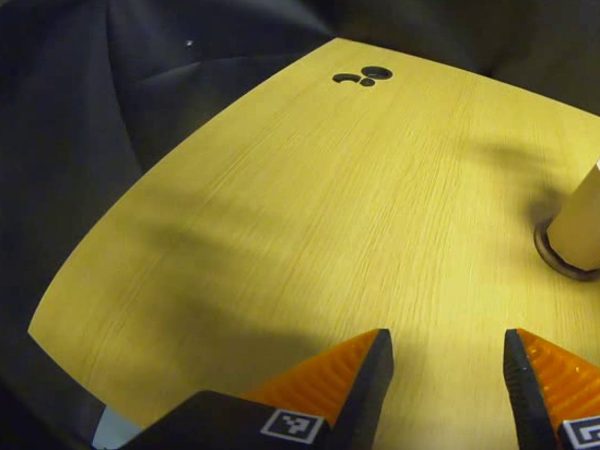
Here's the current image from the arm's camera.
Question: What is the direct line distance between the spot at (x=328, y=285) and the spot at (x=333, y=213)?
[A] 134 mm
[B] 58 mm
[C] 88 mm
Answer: [C]

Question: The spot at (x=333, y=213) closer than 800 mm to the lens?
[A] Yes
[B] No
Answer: [A]

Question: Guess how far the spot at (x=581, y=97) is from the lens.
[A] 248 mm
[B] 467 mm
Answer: [B]

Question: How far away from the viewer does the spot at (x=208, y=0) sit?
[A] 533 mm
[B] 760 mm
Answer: [A]

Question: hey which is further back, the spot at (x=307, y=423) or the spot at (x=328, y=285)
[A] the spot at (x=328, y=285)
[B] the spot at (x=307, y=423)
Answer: [A]

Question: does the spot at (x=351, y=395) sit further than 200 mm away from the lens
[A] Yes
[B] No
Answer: [B]

